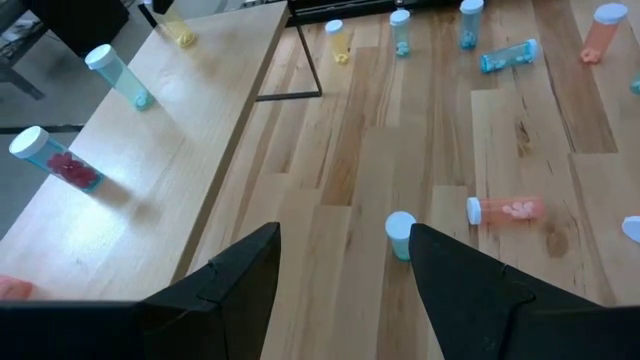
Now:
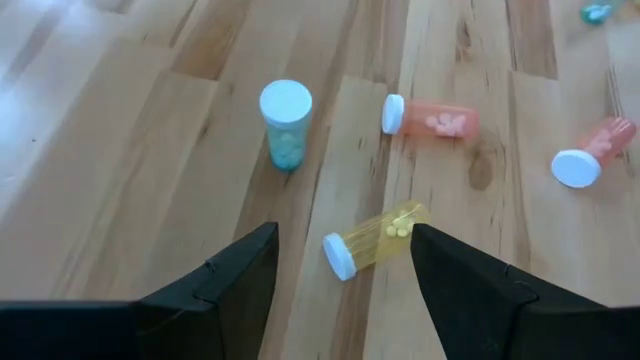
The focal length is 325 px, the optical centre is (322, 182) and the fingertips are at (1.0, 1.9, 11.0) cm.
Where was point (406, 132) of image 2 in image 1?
[488, 221]
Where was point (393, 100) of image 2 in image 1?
[472, 202]
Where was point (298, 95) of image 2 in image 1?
[406, 220]
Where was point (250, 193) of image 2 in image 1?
[385, 282]
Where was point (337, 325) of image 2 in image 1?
out of view
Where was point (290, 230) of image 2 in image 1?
[415, 313]
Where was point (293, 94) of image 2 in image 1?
[403, 221]
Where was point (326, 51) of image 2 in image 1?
[417, 170]
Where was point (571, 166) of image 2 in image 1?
[635, 229]
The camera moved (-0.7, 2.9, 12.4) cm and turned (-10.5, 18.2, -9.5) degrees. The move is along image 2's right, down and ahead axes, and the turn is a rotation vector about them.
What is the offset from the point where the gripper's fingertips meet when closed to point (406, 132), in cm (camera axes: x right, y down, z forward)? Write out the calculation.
Match in image 1: (488, 221)
Lens distortion: small
Without the rotation = (488, 221) rotated by (10.5, -18.2, 9.5) degrees = (369, 176)
Disparity in y = 176 − 132 = 44 px
Pixels from centre = 176 − 182 = -6 px
Depth = (focal length × move down − pixels from centre × move ahead) / disparity = (325 × 2.9 − (-6) × 12.4) / 44 = (942.5 − (-74.4)) / 44 = 1016.9 / 44 = 23.1 cm
Right of the camera = (x − centre x) × depth / focal length = (406 − 322) × 23.1 / 325 = 6.0 cm
Down from the camera = (y − centre y) × depth / focal length = (132 − 182) × 23.1 / 325 = -3.6 cm
From the fingertips = (right, down, depth) − fingertips = (6.0, -3.6, 23.1) − (1.0, 1.9, 11.0) = (5.0, -5.5, 12.1) cm
Is that point where the fingertips would close? no
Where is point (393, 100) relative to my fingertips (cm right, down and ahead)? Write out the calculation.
Match in image 1: (472, 202)
Lens distortion: small
Without the rotation = (472, 202) rotated by (10.5, -18.2, 9.5) degrees = (360, 157)
Disparity in y = 157 − 100 = 57 px
Pixels from centre = 157 − 182 = -25 px
Depth = (focal length × move down − pixels from centre × move ahead) / disparity = (325 × 2.9 − (-25) × 12.4) / 57 = (942.5 − (-310)) / 57 = 1252.5 / 57 = 22.0 cm
Right of the camera = (x − centre x) × depth / focal length = (393 − 322) × 22.0 / 325 = 4.8 cm
Down from the camera = (y − centre y) × depth / focal length = (100 − 182) × 22.0 / 325 = -5.6 cm
From the fingertips = (right, down, depth) − fingertips = (4.8, -5.6, 22.0) − (1.0, 1.9, 11.0) = (3.8, -7.5, 11.0) cm
Is that point where the fingertips would close? no
